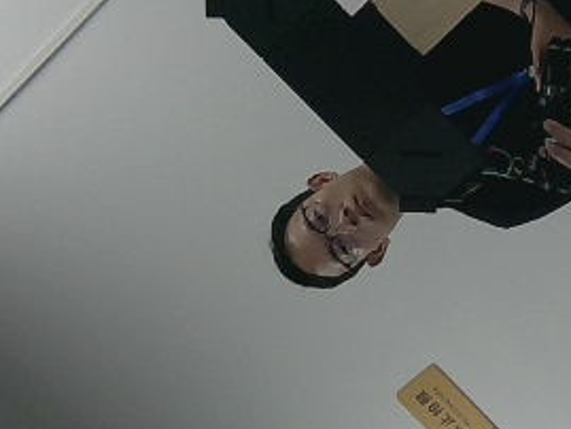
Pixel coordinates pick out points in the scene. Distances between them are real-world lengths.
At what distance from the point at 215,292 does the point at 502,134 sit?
128.9 centimetres

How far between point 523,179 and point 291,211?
429 millimetres

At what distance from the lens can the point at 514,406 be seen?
2.660 metres

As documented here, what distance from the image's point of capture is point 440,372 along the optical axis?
2.675 metres

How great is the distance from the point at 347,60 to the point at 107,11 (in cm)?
152.5

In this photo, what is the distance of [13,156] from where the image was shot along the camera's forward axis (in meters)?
2.758

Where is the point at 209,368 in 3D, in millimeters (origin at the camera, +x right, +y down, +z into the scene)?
(-207, 424, 2796)

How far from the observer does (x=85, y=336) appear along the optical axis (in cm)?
284.4

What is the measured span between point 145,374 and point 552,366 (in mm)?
1126

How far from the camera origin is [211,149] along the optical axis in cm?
265.4

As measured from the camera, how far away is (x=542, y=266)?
2.561 metres

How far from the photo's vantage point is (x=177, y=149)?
8.765ft

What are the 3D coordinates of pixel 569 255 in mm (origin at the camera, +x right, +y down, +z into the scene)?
(749, 111, 2543)

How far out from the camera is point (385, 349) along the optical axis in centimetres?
269.0

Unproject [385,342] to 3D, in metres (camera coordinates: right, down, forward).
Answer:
(0.272, 0.350, 2.687)

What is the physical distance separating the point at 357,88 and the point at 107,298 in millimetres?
1714

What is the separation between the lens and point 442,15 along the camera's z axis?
1200 mm
